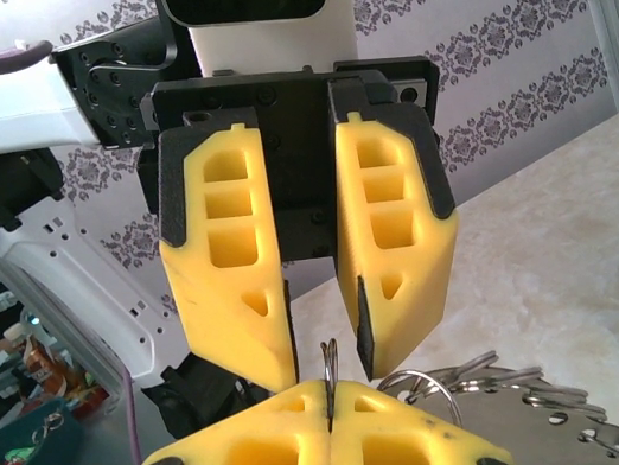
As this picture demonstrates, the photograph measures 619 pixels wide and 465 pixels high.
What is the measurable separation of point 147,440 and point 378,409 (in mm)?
664

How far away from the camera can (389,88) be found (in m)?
0.13

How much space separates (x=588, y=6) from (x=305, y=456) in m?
0.89

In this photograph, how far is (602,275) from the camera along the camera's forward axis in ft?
1.55

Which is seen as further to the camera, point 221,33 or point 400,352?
point 221,33

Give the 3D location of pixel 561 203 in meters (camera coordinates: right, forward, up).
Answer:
(0.342, 0.615, 0.039)

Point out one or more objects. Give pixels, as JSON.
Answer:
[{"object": "keyring", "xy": [541, 401]}]

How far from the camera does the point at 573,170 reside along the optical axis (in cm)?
67.0

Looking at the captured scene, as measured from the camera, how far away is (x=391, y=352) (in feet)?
0.33

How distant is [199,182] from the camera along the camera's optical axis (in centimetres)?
11.4

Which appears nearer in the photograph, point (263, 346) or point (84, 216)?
point (263, 346)

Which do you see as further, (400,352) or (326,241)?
(326,241)

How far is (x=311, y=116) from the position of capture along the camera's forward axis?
0.14 m

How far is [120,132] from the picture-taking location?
0.26 metres

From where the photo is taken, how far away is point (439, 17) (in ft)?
2.32

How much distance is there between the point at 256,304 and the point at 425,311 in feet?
0.13

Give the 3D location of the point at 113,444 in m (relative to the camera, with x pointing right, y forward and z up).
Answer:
(-0.286, 0.688, -0.309)

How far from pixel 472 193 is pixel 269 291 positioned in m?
0.78
